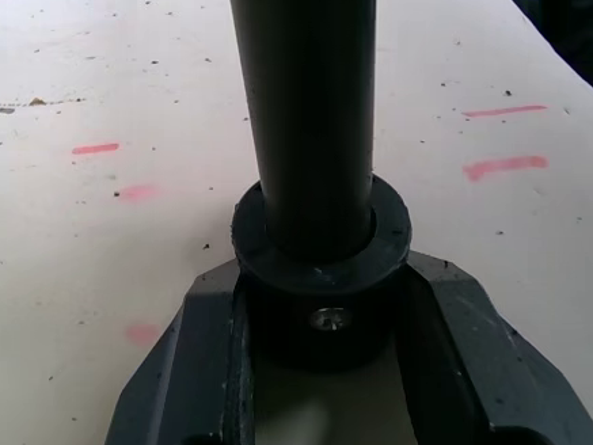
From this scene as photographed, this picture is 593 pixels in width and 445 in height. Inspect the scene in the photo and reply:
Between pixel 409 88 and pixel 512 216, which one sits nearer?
pixel 512 216

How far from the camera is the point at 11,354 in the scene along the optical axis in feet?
0.311

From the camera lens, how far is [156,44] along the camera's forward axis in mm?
160

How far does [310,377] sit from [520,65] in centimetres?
11.7

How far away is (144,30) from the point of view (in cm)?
16.5

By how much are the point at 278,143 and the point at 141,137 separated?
0.249ft

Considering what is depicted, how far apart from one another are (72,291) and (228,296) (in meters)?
0.043

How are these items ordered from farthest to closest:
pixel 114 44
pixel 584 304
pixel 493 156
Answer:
pixel 114 44 → pixel 493 156 → pixel 584 304

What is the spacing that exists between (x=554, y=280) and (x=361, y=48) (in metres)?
0.073

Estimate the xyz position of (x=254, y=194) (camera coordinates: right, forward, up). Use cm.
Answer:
(-0.7, 9.0, 0.5)

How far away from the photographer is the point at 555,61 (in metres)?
0.161

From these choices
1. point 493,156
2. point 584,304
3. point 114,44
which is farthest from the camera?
point 114,44

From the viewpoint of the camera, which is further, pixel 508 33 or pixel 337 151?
pixel 508 33

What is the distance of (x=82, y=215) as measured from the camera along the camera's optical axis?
11.6 cm

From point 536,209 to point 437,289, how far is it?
0.058 meters

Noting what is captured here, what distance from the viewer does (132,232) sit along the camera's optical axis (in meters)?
0.114

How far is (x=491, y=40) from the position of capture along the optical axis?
16.7 cm

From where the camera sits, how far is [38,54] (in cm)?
15.5

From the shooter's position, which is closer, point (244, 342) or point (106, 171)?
point (244, 342)

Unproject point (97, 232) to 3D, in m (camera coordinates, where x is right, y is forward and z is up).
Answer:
(-0.044, 0.113, -0.002)

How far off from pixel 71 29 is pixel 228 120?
7.0 cm

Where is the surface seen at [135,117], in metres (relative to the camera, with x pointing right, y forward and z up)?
(-0.043, 0.138, 0.028)

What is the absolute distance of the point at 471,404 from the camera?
0.203 ft
